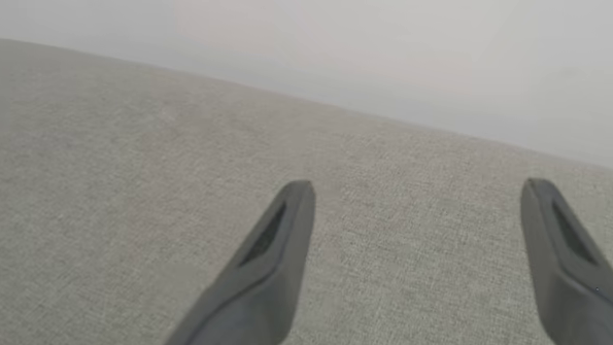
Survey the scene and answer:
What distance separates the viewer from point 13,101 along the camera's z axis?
16.67 inches

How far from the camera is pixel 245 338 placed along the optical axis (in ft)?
0.271

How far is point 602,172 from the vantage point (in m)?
0.319

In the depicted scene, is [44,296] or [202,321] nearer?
[202,321]

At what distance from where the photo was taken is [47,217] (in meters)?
0.307

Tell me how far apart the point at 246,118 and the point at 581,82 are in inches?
12.07

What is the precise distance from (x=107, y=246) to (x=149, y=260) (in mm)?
26

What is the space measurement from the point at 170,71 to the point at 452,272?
12.23 inches

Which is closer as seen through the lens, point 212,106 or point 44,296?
point 44,296

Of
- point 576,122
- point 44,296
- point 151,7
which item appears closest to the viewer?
point 44,296

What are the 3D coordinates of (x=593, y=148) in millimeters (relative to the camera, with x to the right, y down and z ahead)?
(285, -20, 474)

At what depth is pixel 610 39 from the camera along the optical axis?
406 millimetres

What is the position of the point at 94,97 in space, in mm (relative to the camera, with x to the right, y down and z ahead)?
(-159, -59, 423)

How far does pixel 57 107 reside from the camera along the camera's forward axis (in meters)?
0.414

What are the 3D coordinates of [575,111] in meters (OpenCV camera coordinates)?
(0.260, -0.056, 0.461)

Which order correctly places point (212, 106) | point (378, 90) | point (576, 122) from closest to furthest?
1. point (212, 106)
2. point (576, 122)
3. point (378, 90)

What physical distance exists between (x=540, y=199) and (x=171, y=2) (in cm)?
58.9

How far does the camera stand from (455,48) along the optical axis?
479 mm

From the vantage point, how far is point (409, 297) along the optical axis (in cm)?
24.5

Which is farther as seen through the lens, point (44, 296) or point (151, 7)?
point (151, 7)

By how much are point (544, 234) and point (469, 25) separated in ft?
1.373

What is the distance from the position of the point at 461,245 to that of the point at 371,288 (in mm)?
55

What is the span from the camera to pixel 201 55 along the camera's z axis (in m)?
0.635
